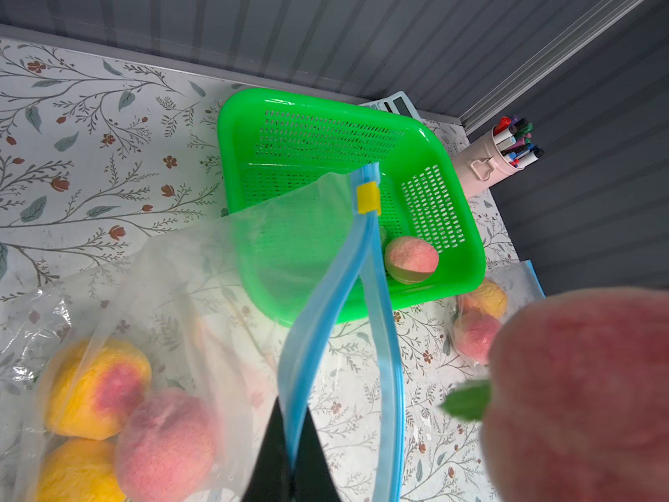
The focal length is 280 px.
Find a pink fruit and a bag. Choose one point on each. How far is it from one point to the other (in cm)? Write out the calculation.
Pink fruit: pixel (167, 440), depth ≈ 20.1 cm
Bag: pixel (144, 361), depth ≈ 24.5 cm
Offset across the image ≈ 5.4 cm
Depth offset = 24.5 − 20.1 = 4.4 cm
Total distance = √(offset across the image² + depth offset²) = √(5.4² + 4.4²) = 7.0 cm
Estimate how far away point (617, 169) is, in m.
0.538
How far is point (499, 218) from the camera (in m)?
0.655
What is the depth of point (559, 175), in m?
0.612
